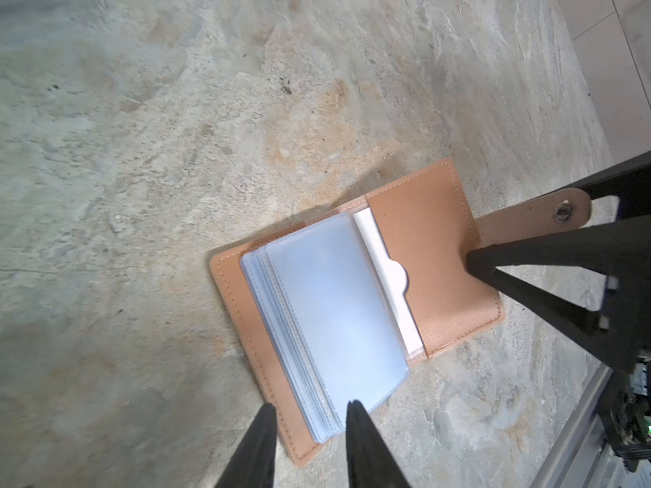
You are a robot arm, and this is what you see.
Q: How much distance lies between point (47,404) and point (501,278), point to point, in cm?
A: 22.0 cm.
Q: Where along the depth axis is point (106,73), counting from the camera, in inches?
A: 4.9 in.
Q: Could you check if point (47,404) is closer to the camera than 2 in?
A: No.
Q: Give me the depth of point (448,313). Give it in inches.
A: 7.0 in.
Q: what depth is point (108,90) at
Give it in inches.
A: 4.9 in.
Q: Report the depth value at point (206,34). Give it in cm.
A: 15.6 cm.
